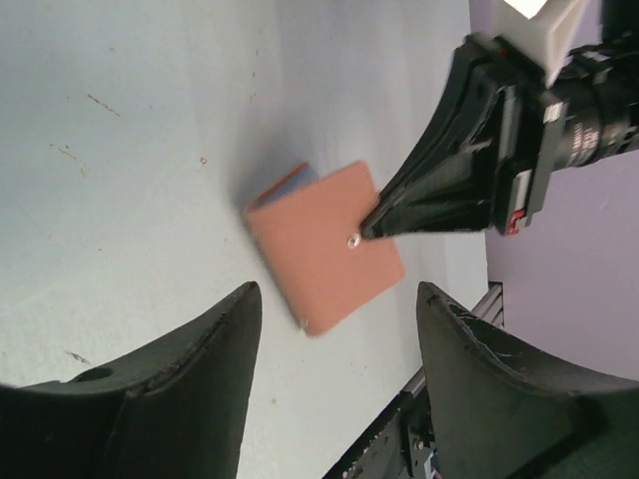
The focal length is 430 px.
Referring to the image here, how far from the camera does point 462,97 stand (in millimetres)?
228

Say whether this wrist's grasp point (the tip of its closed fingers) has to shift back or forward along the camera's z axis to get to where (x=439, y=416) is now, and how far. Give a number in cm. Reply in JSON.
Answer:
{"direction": "back", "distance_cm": 3.8}

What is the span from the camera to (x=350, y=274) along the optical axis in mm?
287

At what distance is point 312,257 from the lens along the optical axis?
0.271 meters

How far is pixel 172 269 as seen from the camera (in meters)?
0.228

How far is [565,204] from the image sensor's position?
0.654 metres

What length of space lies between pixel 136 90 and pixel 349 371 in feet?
0.863

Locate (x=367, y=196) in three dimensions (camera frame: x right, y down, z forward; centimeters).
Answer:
(3.0, -2.7, 26.4)

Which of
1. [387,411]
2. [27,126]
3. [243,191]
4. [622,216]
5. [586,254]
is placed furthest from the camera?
[586,254]

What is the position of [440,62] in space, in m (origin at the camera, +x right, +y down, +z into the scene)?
(0.152, -0.222, 0.528)

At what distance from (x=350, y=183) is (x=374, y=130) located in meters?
0.158

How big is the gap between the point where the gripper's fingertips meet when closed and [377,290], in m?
0.156

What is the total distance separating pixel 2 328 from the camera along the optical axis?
170 millimetres

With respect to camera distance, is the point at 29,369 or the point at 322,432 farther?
the point at 322,432

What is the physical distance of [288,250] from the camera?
0.264 meters

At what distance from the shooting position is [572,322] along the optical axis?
68.7cm

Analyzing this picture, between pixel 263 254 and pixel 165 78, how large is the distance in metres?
0.117

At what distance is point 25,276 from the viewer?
0.577ft

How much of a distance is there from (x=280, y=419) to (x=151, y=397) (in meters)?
0.248

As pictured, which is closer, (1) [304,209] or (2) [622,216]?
(1) [304,209]

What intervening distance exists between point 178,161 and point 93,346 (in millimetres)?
100

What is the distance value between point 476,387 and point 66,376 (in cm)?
17.7

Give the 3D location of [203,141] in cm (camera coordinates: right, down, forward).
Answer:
(-6.5, -5.5, 24.4)

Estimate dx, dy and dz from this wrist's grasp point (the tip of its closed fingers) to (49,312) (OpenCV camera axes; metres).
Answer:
(-0.118, 0.012, 0.033)

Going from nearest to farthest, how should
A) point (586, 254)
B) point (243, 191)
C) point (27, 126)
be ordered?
point (27, 126) < point (243, 191) < point (586, 254)

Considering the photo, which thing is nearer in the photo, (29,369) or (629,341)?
(29,369)

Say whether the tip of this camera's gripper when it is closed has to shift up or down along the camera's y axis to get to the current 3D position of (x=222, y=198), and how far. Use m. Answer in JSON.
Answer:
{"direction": "up", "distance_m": 0.043}
